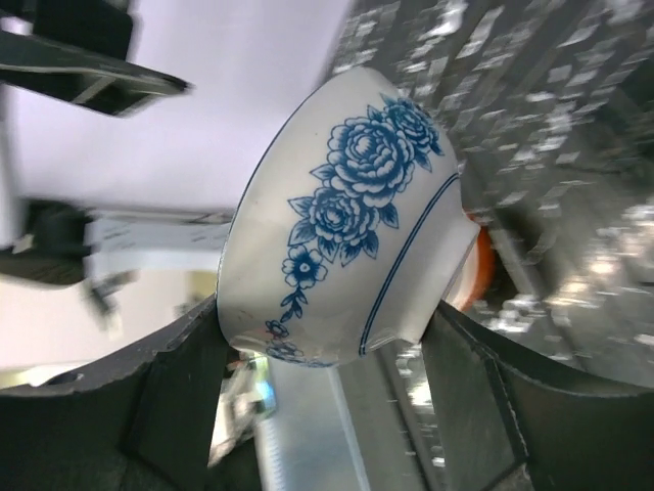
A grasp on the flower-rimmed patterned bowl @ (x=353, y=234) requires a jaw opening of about 6.6 centimetres.
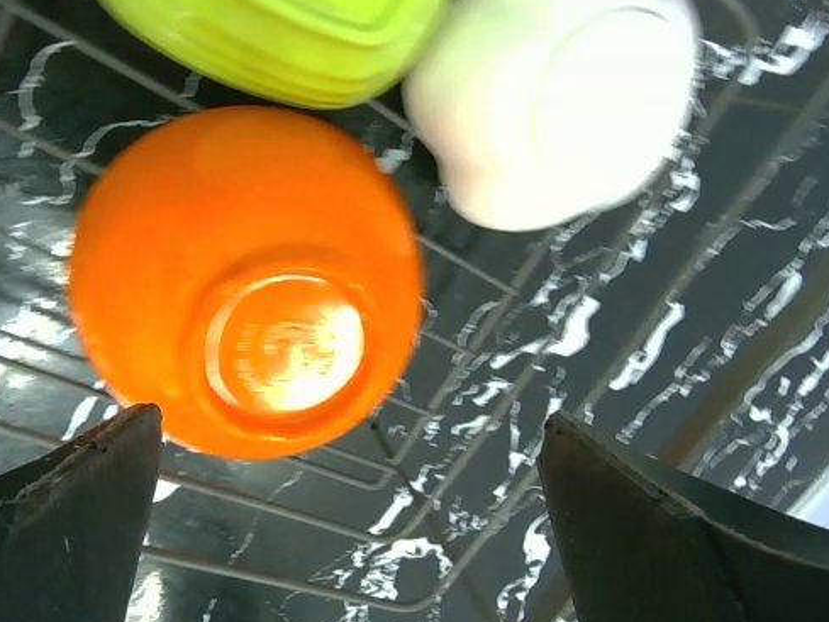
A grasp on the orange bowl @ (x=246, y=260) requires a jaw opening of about 10.5 centimetres.
